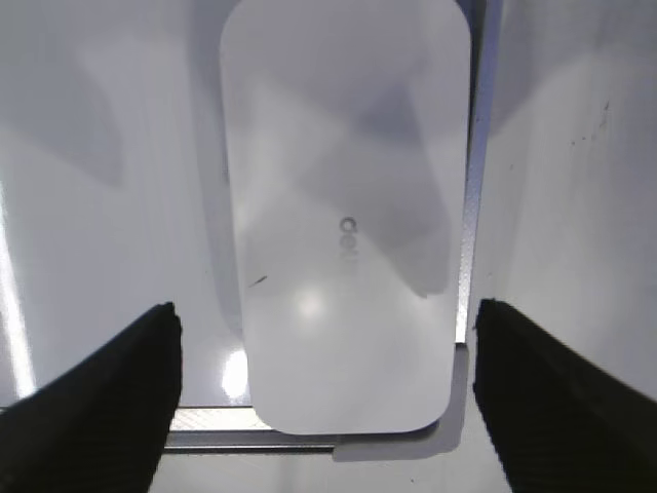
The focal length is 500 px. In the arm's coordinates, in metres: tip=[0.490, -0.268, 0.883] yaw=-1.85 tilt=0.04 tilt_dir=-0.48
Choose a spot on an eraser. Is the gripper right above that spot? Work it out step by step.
Eraser: at (344, 216)
Going straight down, the gripper lands at: (323, 280)
Offset right in the picture: about 0.005 m
Offset up in the picture: about 0.019 m
Picture right, in the arm's axes = (cos(yaw), sin(yaw)) = (cos(-1.85), sin(-1.85)) = (-0.276, -0.961)
Picture up, in the arm's axes = (-sin(yaw), cos(yaw)) = (0.961, -0.276)
Move = offset right * picture right + offset up * picture up = 0.005 * (-0.276, -0.961) + 0.019 * (0.961, -0.276) = (0.017, -0.010) m
Target = tip + move = (0.490, -0.268) + (0.017, -0.010) = (0.507, -0.278) m
Distance to move = sqrt(0.017^2 + (-0.010)^2) = 0.01972 m
Lined up (within 0.02 m)? 0.01972 < 0.02, so yes
